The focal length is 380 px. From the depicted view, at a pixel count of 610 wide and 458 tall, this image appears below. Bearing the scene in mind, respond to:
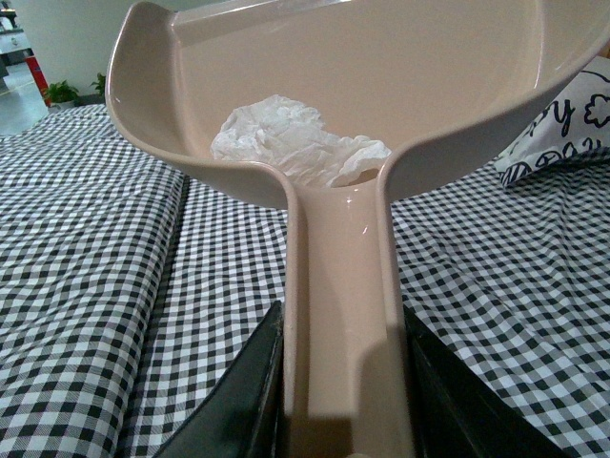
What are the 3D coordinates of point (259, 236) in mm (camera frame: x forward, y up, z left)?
(668, -3, 78)

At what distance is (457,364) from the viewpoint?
3.00 inches

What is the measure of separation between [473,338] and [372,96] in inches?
13.47

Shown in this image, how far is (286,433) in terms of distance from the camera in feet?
0.24

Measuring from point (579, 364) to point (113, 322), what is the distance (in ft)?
1.61

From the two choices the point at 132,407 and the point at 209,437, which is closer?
the point at 209,437

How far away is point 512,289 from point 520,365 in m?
0.12

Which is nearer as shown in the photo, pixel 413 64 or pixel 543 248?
pixel 413 64

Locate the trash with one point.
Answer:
(290, 143)

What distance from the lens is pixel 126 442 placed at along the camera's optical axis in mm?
360

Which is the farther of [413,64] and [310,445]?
[413,64]

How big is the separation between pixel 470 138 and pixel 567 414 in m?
0.36

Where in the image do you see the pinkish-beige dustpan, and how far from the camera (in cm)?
[361,86], 19.7 cm

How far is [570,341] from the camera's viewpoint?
1.332 ft

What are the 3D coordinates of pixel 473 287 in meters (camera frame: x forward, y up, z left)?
(0.482, -0.068, -0.215)

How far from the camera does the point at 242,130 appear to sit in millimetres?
190

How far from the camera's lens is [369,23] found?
20.6cm

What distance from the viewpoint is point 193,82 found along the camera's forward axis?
0.23 meters

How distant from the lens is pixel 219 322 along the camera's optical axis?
0.49m
